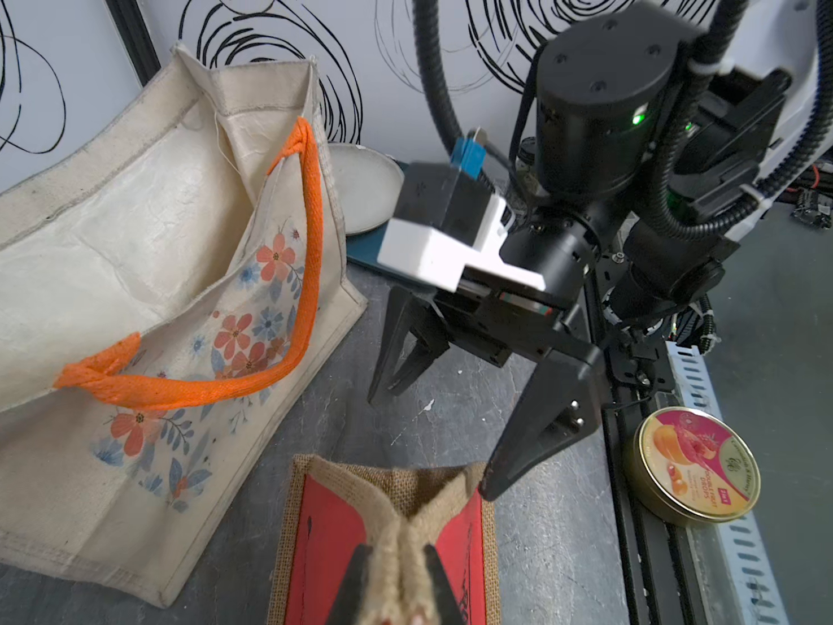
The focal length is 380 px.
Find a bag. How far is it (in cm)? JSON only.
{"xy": [175, 236], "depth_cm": 32.3}
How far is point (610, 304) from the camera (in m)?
0.470
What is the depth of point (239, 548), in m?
0.331
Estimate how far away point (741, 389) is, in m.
0.436
